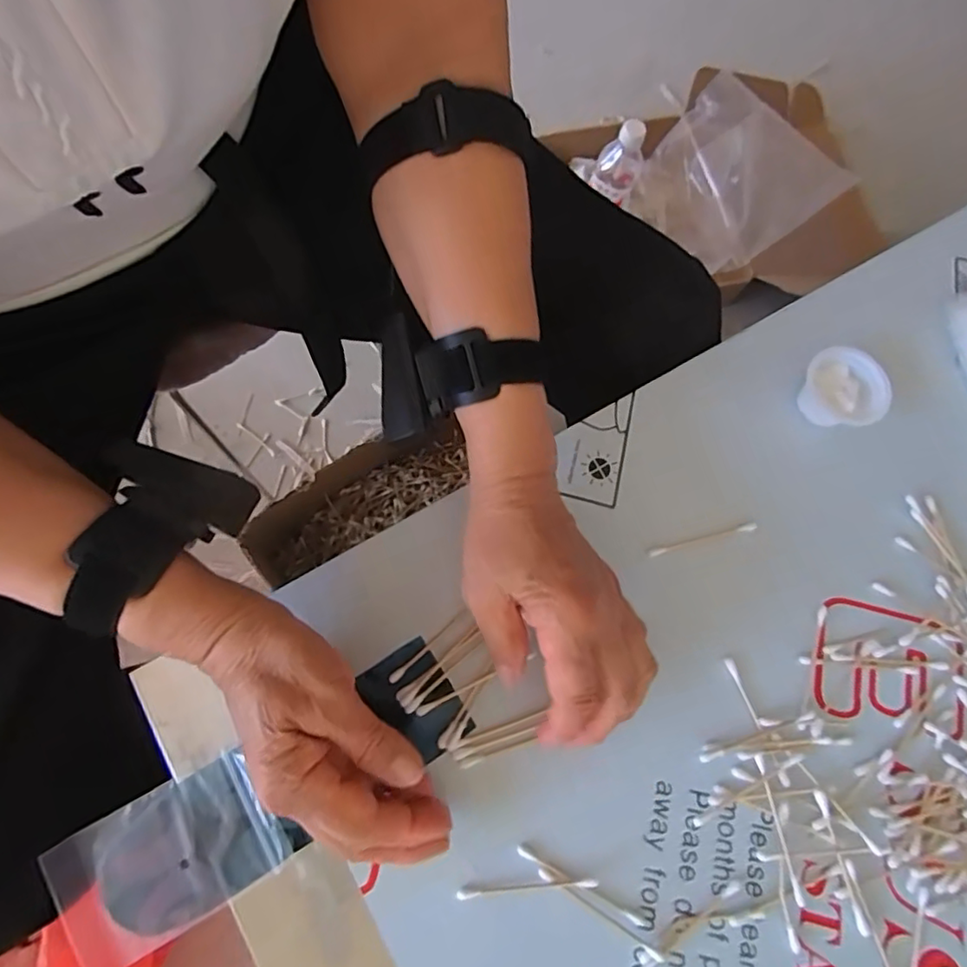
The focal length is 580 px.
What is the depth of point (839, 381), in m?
0.372
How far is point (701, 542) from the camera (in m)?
0.357
